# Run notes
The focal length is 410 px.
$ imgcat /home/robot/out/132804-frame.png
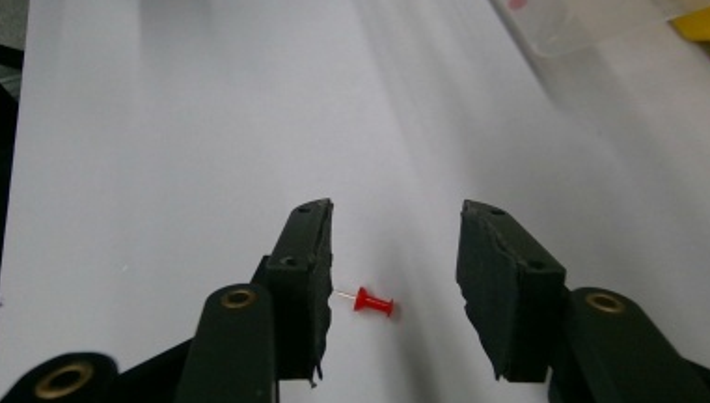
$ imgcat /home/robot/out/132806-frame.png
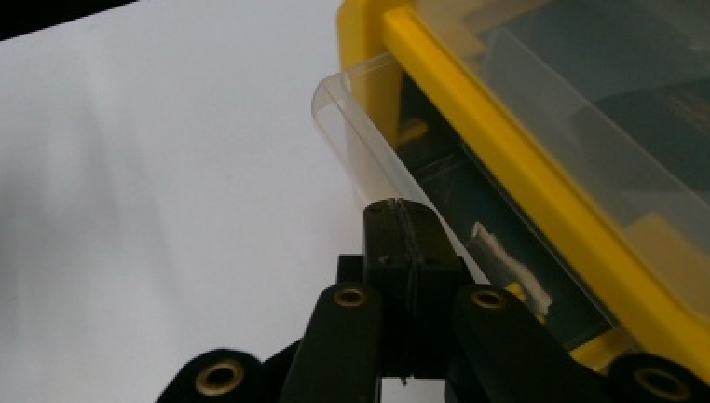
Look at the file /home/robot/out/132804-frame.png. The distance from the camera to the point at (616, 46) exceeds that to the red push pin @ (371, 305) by 1.4 in.
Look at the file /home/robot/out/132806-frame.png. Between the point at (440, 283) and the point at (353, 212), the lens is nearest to the point at (440, 283).
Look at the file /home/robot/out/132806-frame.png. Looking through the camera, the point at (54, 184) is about 9.7 in away.
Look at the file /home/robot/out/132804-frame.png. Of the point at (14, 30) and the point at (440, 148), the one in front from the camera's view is the point at (440, 148).
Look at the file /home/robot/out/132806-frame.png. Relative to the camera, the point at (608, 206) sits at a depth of 3.5 in.
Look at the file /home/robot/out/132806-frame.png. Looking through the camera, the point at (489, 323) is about 2.6 in away.
